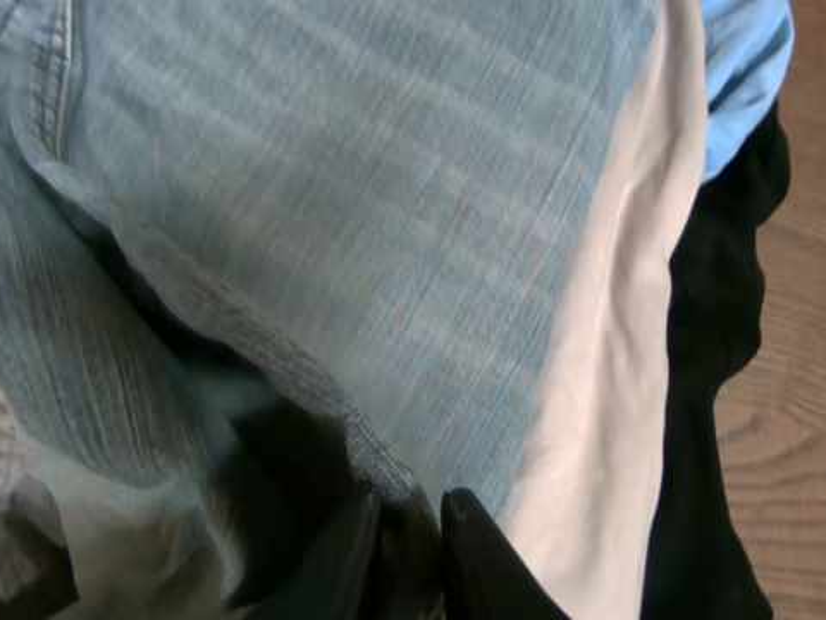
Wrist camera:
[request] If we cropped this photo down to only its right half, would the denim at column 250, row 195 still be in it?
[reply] no
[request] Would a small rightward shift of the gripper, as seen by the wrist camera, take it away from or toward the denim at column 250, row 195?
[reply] away from
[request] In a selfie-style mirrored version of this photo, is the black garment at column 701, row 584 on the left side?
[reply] yes
